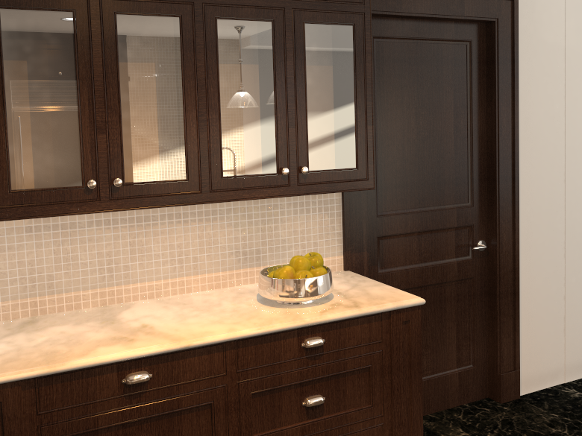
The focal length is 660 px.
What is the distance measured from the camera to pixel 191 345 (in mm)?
2336

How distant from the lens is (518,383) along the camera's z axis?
388cm

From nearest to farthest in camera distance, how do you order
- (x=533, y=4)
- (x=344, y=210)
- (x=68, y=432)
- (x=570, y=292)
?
1. (x=68, y=432)
2. (x=344, y=210)
3. (x=533, y=4)
4. (x=570, y=292)

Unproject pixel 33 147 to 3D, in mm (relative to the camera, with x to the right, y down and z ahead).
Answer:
(-907, -249, 2346)

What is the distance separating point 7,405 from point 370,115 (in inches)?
70.6

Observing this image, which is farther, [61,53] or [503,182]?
[503,182]

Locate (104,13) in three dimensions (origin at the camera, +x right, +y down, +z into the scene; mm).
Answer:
(-681, -745, 2383)

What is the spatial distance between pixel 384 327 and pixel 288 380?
456 mm

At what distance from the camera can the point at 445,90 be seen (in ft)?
11.7

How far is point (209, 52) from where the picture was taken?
257cm

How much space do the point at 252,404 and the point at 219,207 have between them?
0.90 m

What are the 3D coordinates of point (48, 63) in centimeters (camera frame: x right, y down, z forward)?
(-86, -55, 233)

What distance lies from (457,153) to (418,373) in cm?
138

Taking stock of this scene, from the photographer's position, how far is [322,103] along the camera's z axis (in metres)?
2.81

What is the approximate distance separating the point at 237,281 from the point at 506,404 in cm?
184

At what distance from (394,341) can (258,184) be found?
853 millimetres

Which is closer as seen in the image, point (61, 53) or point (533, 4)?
point (61, 53)

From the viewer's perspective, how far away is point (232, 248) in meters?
3.03

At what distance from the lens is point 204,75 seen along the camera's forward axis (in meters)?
2.57

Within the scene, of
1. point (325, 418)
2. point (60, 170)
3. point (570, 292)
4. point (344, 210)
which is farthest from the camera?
point (570, 292)

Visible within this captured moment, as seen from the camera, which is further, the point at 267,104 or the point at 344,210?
the point at 344,210

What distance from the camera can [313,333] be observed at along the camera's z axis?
257 cm

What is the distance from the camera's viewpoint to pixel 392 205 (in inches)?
138
